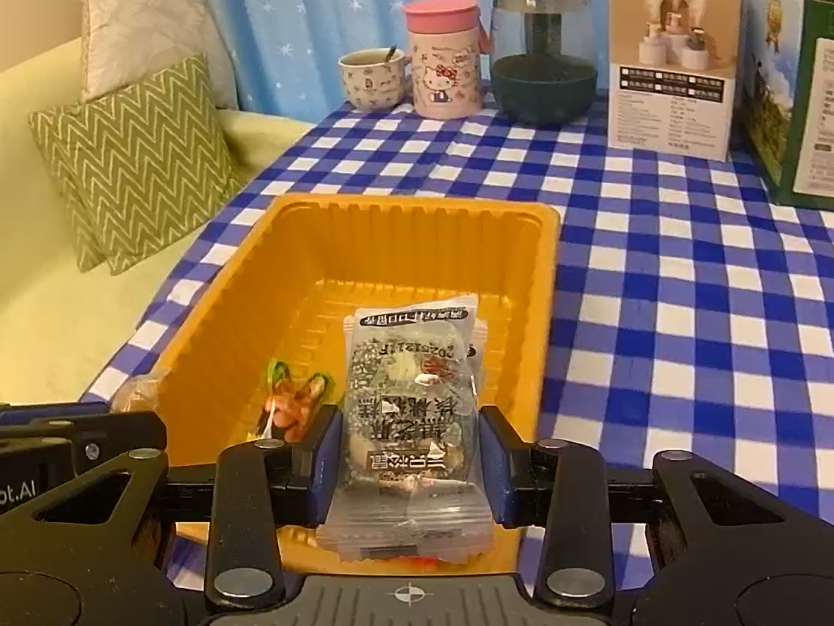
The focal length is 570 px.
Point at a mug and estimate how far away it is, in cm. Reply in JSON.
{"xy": [374, 85], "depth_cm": 68.5}
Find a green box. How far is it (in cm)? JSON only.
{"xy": [825, 54], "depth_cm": 35.0}
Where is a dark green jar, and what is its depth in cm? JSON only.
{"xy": [543, 36], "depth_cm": 57.0}
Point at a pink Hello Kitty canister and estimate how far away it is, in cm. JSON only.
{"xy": [446, 29], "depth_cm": 60.9}
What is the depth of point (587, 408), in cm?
32.5
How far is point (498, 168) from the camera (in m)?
0.556
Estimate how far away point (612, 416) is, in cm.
31.7
